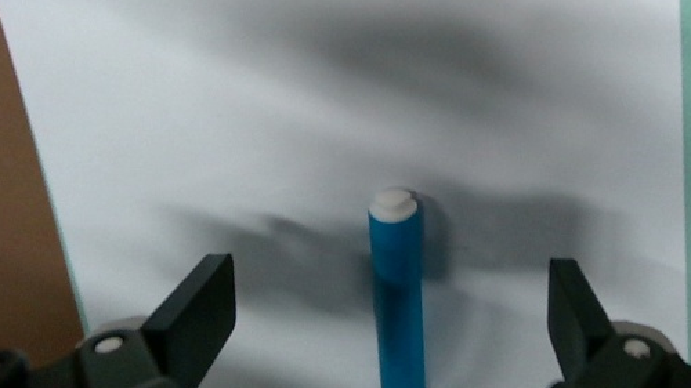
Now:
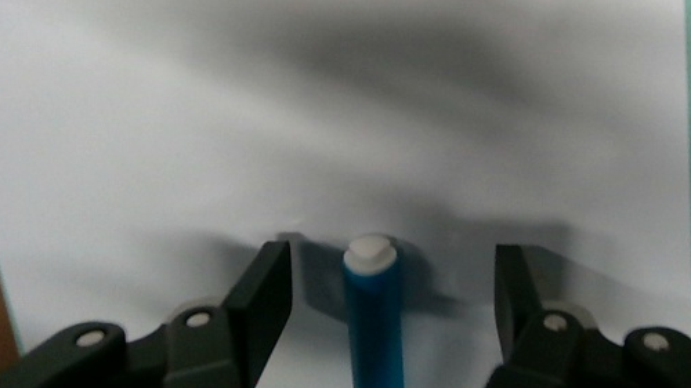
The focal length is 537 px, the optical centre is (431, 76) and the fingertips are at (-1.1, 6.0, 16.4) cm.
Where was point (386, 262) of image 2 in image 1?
[408, 211]
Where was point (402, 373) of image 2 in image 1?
[422, 321]
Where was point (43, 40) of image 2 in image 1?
[79, 27]
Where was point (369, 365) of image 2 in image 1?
[392, 313]
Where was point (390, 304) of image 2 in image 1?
[411, 252]
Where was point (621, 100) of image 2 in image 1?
[616, 92]
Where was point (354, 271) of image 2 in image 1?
[379, 218]
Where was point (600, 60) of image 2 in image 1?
[596, 55]
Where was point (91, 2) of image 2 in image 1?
out of view
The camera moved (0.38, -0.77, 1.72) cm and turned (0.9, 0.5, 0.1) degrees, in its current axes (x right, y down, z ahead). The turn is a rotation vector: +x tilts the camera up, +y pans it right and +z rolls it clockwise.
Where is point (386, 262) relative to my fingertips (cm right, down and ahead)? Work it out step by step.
Match in image 1: (408, 211)
Lens distortion: small
Corrected for the turn = (408, 211) rotated by (-0.9, -0.5, -0.1) degrees = (403, 220)
Parallax in y = 220 − 262 = -42 px
Pixels from centre = 220 − 76 = 144 px
Depth = (focal length × move down − pixels from centre × move ahead) / parallax = (537 × (-0.77) − 144 × 1.72) / (-42) = (-413.49 − 247.68) / (-42) = -661.17 / (-42) = 15.7 cm
Right of the camera = (x − centre x) × depth / focal length = (386 − 431) × 15.7 / 537 = -1.3 cm
Down from the camera = (y − centre y) × depth / focal length = (262 − 76) × 15.7 / 537 = 5.4 cm
Offset = (right, down, depth) − fingertips = (-1.3, 5.4, 15.7) − (-1.1, 6.0, 16.4) = (-0.2, -0.6, -0.7) cm
Is that point where the fingertips would close? yes
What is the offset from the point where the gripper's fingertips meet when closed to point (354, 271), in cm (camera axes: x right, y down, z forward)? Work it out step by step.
Match in image 1: (379, 218)
Lens distortion: small
Corrected for the turn = (379, 218) rotated by (-0.9, -0.5, -0.1) degrees = (374, 227)
Parallax in y = 227 − 271 = -44 px
Pixels from centre = 227 − 76 = 151 px
Depth = (focal length × move down − pixels from centre × move ahead) / parallax = (537 × (-0.77) − 151 × 1.72) / (-44) = (-413.49 − 259.72) / (-44) = -673.21 / (-44) = 15.3 cm
Right of the camera = (x − centre x) × depth / focal length = (354 − 431) × 15.3 / 537 = -2.2 cm
Down from the camera = (y − centre y) × depth / focal length = (271 − 76) × 15.3 / 537 = 5.6 cm
Offset = (right, down, depth) − fingertips = (-2.2, 5.6, 15.3) − (-1.1, 6.0, 16.4) = (-1.1, -0.4, -1.1) cm
Is that point where the fingertips would close? yes
